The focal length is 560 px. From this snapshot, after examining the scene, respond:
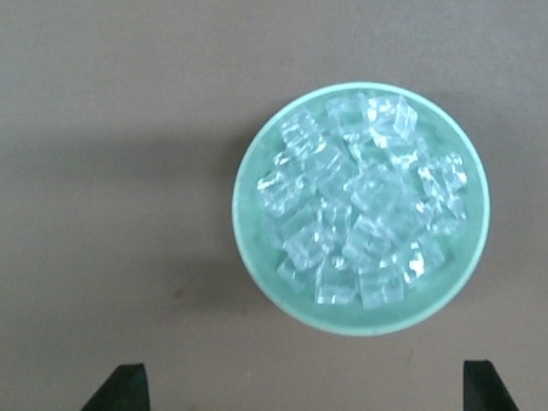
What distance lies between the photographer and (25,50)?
0.35m

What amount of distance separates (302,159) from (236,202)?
0.04 metres

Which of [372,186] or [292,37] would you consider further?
[292,37]

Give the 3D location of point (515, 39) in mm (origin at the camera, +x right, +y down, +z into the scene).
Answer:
(143, -98, 307)

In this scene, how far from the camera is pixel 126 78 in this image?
34.1cm

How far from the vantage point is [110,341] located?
1.234 ft

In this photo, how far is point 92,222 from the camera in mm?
362

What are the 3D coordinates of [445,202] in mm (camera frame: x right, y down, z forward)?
(92, -1, 288)

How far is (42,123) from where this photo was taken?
1.159 feet

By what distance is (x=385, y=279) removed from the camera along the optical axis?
30.4cm

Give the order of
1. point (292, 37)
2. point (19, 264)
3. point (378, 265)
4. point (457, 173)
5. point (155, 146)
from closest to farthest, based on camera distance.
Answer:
point (457, 173), point (378, 265), point (292, 37), point (155, 146), point (19, 264)

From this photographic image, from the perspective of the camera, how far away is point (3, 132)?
0.36 meters

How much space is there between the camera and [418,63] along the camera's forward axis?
0.32 metres

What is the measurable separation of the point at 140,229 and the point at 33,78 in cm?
11.1

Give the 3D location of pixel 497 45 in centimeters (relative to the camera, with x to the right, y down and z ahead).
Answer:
(13.2, -9.5, 30.9)

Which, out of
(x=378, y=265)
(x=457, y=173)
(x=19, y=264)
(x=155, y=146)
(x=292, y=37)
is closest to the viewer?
(x=457, y=173)

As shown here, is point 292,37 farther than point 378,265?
Yes

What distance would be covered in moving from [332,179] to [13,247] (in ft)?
0.69

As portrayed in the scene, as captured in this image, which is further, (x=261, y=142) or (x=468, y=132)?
(x=468, y=132)

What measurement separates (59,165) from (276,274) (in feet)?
0.51

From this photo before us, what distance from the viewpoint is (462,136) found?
270mm

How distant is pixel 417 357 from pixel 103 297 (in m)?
0.20

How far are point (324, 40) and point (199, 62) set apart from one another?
7.5cm
